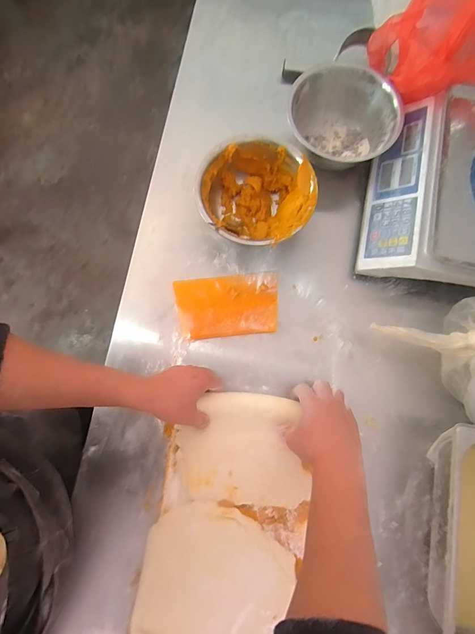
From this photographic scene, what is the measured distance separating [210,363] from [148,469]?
0.666 feet

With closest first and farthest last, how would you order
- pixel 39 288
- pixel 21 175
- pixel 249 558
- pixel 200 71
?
1. pixel 249 558
2. pixel 200 71
3. pixel 39 288
4. pixel 21 175

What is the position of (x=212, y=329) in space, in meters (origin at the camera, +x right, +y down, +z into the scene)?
(-0.044, 0.023, 0.594)

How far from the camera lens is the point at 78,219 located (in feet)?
5.240

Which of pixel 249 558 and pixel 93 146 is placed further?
pixel 93 146

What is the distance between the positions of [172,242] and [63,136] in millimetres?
1414

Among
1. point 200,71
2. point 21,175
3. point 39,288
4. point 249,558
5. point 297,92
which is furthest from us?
point 21,175

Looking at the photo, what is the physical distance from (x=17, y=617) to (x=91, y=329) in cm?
113.4

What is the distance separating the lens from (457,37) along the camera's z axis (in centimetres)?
57.0

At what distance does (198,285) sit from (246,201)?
0.608ft

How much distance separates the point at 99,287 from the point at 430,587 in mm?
1421

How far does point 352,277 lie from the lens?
63.5 centimetres

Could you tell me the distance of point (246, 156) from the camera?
62.0 cm

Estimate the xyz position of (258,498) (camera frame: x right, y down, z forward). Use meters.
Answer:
(0.033, 0.287, 0.527)

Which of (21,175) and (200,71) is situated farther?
(21,175)

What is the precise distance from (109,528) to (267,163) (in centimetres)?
71.1

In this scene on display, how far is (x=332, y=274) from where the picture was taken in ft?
2.084

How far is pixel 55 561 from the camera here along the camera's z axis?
41.4cm

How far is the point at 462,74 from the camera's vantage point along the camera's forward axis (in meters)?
0.564

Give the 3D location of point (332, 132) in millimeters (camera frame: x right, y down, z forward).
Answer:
(194, -377, 682)

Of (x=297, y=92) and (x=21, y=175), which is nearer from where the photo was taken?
(x=297, y=92)

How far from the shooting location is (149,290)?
0.636m

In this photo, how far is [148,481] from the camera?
55.5 centimetres
